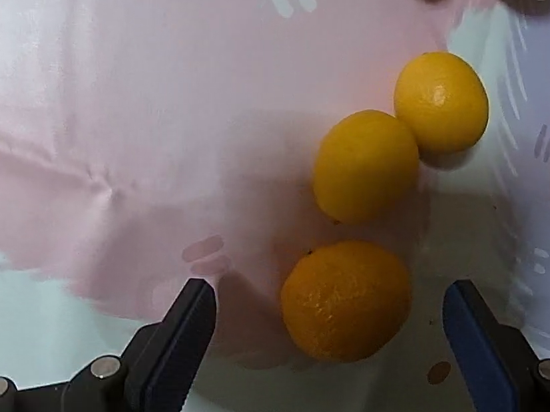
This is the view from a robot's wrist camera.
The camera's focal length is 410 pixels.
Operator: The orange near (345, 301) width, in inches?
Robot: about 1.6 in
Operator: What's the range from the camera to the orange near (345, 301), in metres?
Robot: about 0.110 m
